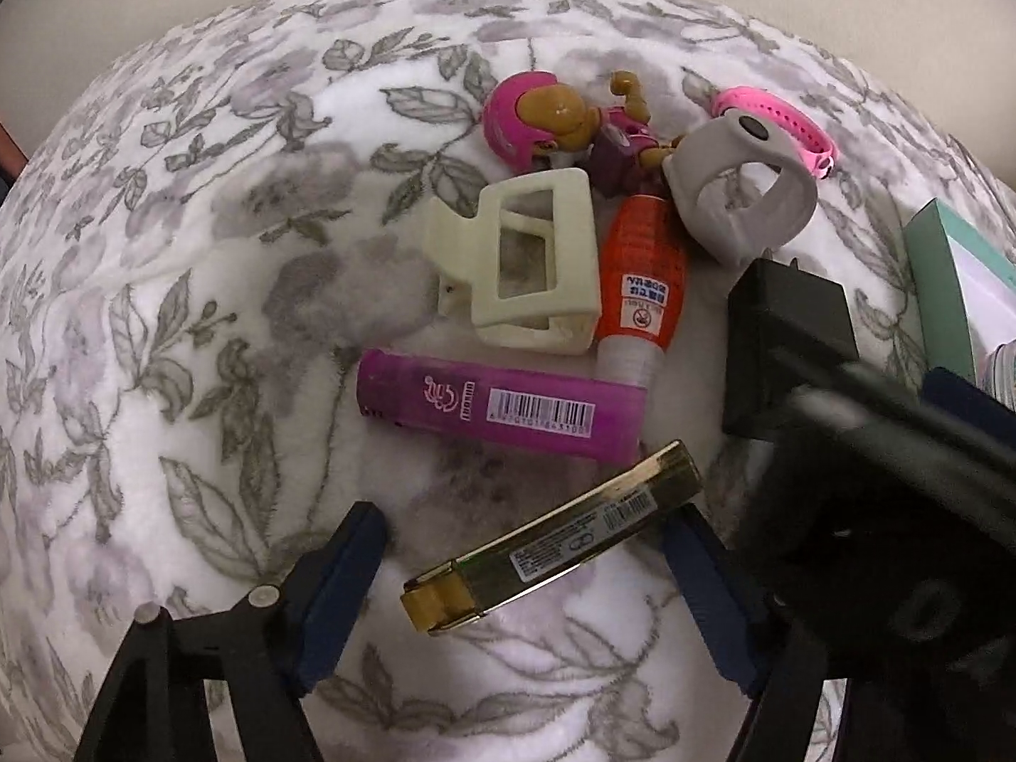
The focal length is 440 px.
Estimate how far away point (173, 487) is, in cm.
11.8
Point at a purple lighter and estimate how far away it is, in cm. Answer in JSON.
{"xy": [584, 417], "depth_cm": 10.4}
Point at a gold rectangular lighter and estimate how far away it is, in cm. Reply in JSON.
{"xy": [544, 549], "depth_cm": 9.9}
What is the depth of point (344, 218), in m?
0.15
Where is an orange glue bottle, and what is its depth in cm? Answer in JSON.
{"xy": [643, 260], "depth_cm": 12.2}
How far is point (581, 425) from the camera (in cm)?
10.4
